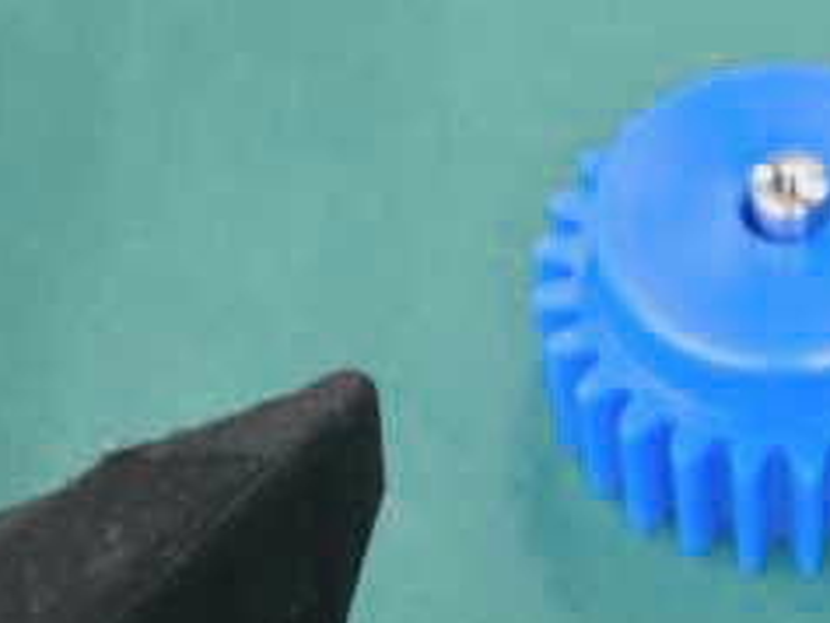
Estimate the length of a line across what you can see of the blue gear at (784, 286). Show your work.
True span ≈ 7.4 cm
Edges: (784, 68), (784, 537)
Apparent span = 537 − 68 = 469 px
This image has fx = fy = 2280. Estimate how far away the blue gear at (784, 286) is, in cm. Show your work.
Depth = focal length × true span / apparent span = 2280 × 7.4 / 469 = 36.0 cm
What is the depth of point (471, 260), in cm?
39.4
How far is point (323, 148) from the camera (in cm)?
40.8
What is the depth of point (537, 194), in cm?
40.1
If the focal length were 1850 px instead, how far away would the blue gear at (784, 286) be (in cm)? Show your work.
Depth = focal length × true span / apparent span = 1850 × 7.4 / 469 = 29.2 cm
